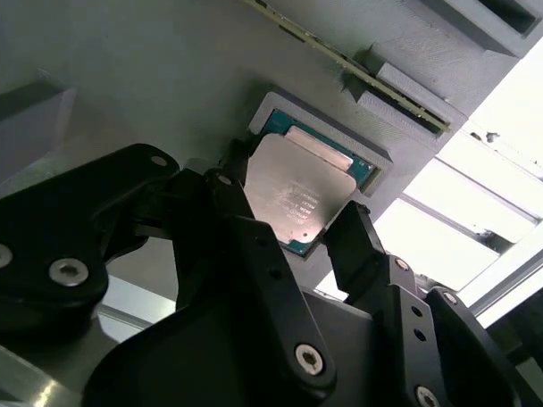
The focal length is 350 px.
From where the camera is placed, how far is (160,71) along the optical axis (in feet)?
0.448

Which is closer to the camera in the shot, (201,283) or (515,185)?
(201,283)

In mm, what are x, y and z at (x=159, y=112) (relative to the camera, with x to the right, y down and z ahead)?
(-46, -37, 145)

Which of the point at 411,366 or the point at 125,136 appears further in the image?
the point at 125,136

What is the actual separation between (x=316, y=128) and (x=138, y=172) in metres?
0.069

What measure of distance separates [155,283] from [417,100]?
0.160 metres

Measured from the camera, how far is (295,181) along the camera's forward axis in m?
0.142

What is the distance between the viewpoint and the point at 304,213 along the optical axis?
0.486 ft

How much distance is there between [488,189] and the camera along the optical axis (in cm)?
16.5

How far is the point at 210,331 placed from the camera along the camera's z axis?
0.068 meters

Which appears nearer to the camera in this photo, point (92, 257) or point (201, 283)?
point (92, 257)

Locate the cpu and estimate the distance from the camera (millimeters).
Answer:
[294, 195], 145 millimeters

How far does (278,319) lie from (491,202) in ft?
0.485

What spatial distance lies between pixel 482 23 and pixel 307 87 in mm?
59

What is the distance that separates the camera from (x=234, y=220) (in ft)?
0.294

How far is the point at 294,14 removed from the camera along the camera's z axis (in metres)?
0.123

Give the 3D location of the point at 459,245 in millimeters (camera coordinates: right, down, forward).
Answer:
(97, 21, 181)

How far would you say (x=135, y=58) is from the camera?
0.134 m
